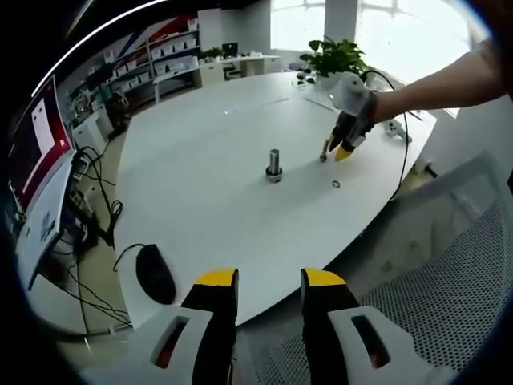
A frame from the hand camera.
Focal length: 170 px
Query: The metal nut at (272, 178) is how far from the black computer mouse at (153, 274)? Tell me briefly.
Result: Roughly 289 millimetres in a straight line.
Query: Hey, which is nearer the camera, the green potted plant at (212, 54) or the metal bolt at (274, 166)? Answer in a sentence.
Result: I'd say the metal bolt.
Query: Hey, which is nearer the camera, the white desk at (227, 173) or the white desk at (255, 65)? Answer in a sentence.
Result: The white desk at (227, 173) is closer to the camera.
